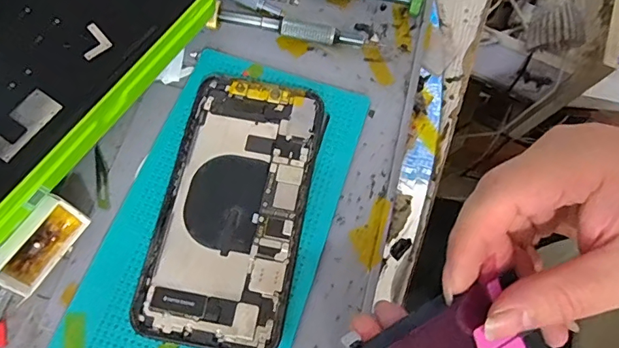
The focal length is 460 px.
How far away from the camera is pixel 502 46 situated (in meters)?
0.511

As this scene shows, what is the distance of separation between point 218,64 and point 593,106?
2.379 ft

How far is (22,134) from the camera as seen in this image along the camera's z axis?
0.237m

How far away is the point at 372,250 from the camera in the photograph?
0.824 ft

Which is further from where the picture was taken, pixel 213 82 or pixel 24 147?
pixel 213 82

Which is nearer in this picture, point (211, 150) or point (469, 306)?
point (469, 306)

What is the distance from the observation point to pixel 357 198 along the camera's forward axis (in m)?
0.263

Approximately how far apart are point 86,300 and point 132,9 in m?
0.165

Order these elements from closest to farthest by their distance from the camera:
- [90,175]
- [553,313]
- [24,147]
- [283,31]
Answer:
[553,313], [24,147], [90,175], [283,31]

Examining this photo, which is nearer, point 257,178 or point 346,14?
point 257,178

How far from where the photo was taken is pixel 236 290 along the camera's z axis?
233 millimetres

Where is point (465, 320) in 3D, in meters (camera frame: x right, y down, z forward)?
(0.068, 0.064, 0.199)

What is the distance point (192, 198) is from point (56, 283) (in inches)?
3.24

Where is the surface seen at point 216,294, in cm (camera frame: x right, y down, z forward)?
(-4.7, 6.1, 23.1)

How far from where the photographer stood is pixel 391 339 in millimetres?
187

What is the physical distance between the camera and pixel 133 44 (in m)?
0.260

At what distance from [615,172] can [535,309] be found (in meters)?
0.062

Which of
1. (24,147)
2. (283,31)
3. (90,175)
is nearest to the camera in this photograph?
(24,147)

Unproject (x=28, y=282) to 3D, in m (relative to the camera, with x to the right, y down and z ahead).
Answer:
(-0.142, 0.055, 0.231)

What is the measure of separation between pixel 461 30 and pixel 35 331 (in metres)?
0.315

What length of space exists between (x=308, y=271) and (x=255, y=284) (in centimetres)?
2.9

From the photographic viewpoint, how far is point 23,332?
23.1 cm

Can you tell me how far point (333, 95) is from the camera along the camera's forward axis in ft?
0.922
